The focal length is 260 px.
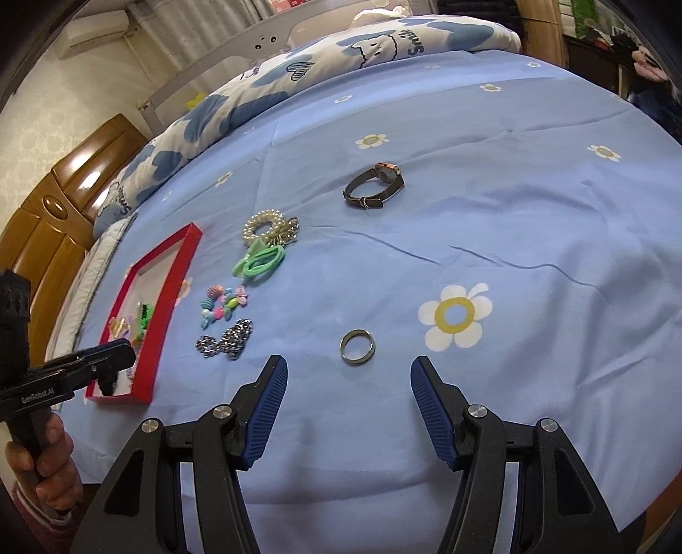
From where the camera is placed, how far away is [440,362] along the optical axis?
5.47 inches

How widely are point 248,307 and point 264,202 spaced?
177mm

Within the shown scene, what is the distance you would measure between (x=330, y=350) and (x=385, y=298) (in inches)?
2.04

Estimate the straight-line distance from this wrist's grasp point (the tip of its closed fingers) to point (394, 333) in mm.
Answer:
46

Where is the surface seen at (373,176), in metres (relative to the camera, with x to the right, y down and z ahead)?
(0.031, -0.132, 0.279)

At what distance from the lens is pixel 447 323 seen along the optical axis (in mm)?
150

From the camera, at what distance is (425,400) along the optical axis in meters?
0.10

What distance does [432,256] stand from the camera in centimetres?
18.5

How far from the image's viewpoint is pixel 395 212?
23.0cm

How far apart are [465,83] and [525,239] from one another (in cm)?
48.2

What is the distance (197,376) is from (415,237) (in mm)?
228

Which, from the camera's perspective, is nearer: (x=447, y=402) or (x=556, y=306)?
(x=447, y=402)

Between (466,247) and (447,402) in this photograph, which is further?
(466,247)

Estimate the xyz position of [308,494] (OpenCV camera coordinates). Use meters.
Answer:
(-0.022, 0.118, 0.118)

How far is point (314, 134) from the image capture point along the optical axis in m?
0.42

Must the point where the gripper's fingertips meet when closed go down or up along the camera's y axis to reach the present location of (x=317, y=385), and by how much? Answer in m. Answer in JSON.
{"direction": "down", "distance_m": 0.024}

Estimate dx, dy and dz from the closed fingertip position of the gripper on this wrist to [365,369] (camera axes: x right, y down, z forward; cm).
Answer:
(1.0, 1.1, 2.7)

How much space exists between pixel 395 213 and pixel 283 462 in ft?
0.72

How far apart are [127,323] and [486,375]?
1.503 ft

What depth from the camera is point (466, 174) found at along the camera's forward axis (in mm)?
227

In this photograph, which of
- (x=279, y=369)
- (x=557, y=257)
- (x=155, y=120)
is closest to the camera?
(x=279, y=369)

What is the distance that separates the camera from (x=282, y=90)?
65.0 cm

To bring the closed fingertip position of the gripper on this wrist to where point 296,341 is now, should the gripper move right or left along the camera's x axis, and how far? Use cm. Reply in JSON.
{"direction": "left", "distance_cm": 3.9}

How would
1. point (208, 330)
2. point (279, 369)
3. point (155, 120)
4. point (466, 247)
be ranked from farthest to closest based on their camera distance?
point (155, 120) → point (208, 330) → point (466, 247) → point (279, 369)

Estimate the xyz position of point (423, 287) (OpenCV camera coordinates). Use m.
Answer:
(0.052, -0.004, 0.173)

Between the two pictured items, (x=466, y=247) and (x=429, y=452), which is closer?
(x=429, y=452)

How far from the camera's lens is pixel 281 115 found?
24.32 inches
